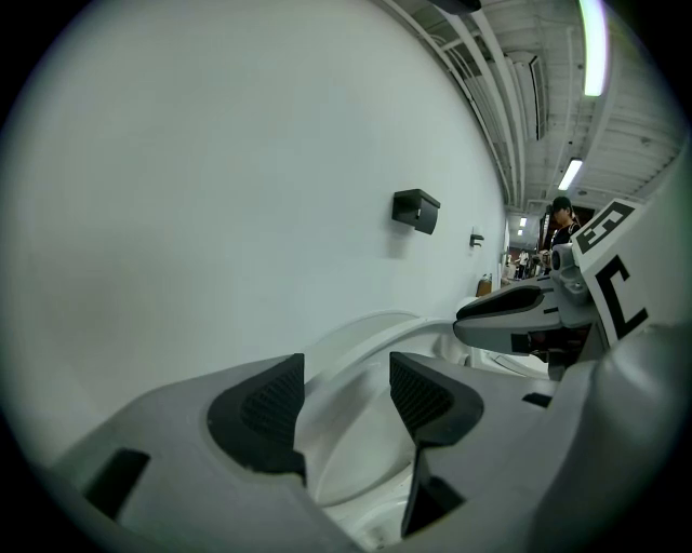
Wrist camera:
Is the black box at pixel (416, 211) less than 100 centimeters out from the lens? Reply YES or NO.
YES.
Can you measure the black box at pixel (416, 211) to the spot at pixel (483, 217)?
168.2 centimeters.
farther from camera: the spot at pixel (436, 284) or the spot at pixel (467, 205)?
The spot at pixel (467, 205).
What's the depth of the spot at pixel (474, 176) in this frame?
109.1 centimeters.
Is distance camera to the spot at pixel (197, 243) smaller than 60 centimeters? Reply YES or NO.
YES.
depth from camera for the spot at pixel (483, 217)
144.5 centimeters.
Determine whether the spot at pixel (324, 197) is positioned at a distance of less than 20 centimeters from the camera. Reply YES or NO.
NO.
